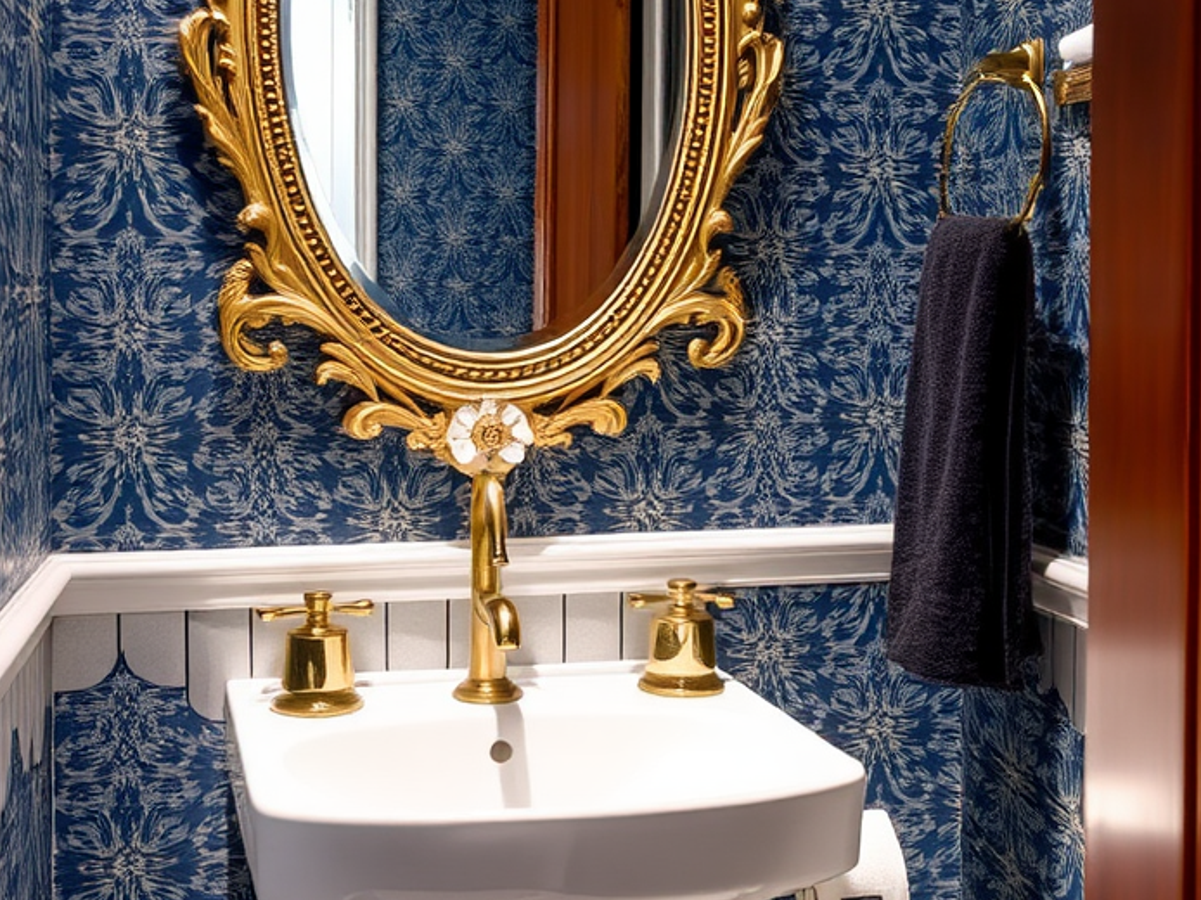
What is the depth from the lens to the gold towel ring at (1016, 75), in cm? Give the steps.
Edge pixels: (1038, 37), (1021, 226)
True span across the line of sight ~ 18.7 cm
Span in pixels = sqrt((1038 - 1021)**2 + (226 - 37)**2) = 190 px
Focal length ~ 1770 px
Depth = focal length * true span / span in pixels = 1770 * 18.7 / 190 = 174.2 cm
